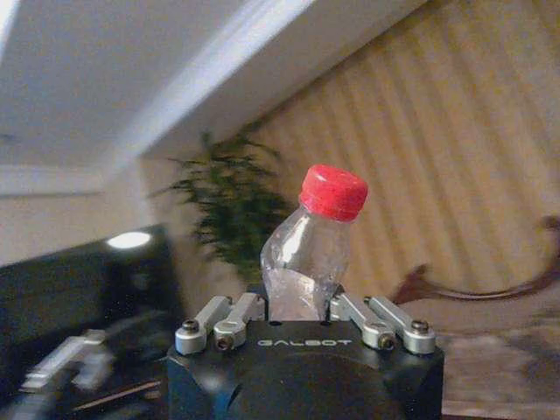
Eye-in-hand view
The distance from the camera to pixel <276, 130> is 2.60 metres.
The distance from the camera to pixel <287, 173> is 2.53 metres.
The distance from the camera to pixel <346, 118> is 2.23 metres.
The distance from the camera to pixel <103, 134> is 2.29 metres.
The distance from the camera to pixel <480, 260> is 1.81 metres.
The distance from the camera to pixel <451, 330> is 1.33 metres.
